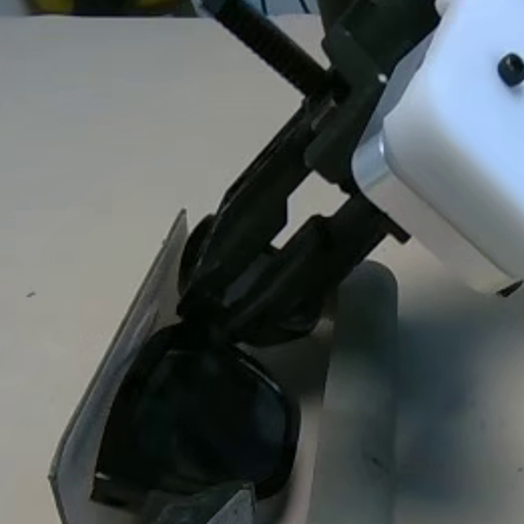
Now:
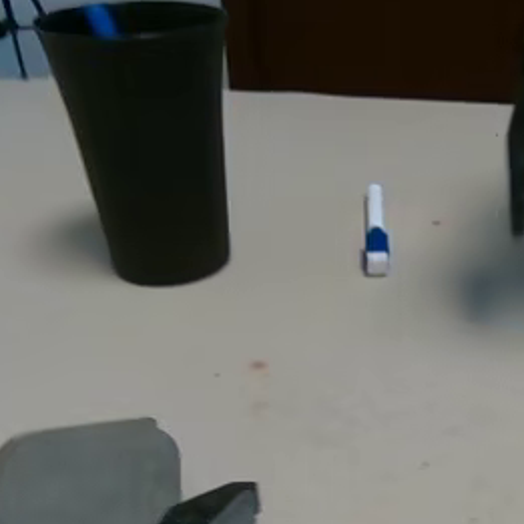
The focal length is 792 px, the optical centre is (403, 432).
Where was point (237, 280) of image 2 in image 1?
hidden
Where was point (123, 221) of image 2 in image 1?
hidden
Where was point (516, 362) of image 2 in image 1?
out of view
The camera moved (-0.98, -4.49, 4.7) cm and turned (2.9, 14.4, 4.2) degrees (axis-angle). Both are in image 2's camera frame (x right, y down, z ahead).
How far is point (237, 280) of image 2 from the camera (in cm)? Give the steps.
Match in image 1: hidden, so can't triangulate
Estimated depth ≈ 38.6 cm
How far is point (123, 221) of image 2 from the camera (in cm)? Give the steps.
Match in image 1: hidden, so can't triangulate
Estimated depth ≈ 36.0 cm
